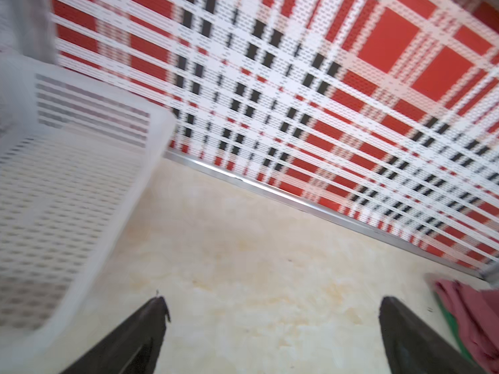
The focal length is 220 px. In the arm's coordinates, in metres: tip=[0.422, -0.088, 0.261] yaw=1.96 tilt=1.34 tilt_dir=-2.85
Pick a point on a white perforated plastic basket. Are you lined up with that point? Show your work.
White perforated plastic basket: pixel (35, 192)
Going straight down, the gripper lands: below the picture
Gap right in the picture ≈ -0.261 m
Gap up in the picture ≈ 0.200 m
Picture right, in the arm's axes = (cos(yaw), sin(yaw)) = (cos(1.96), sin(1.96)) = (-0.379, 0.925)
Picture up, in the arm's axes = (-sin(yaw), cos(yaw)) = (-0.925, -0.379)
Move = gap right × picture right + gap up × picture up = -0.261 × (-0.379, 0.925) + 0.200 × (-0.925, -0.379) = (-0.086, -0.317) m
Target = tip + move = (0.422, -0.088) + (-0.086, -0.317) = (0.336, -0.405) m
Distance to move = √((-0.086)² + (-0.317)²) = 0.328 m
Lined up (within 0.02 m)? 0.328 ≥ 0.02, so no
